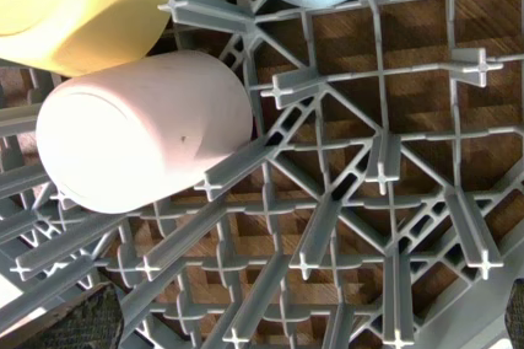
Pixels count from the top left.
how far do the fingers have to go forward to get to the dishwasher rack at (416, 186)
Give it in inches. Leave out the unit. 5.5
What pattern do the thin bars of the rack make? A criss-cross grid
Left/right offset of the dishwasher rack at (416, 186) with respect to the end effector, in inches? 2.4 to the right
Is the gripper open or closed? The gripper is open, with its tips far apart at the two sides of the view.
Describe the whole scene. A grey plastic dish rack with upright prongs fills most of the view, with a brown wood-like surface visible through its gaps. A pale pink cup lies on its side at the left, next to a yellow item at the top left. Part of a light blue object shows at the top edge, and dark gripper tips are at the lower left and right edges.
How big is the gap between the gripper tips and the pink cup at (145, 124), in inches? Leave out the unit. 3.9
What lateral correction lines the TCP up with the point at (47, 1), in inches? 4.3 to the left
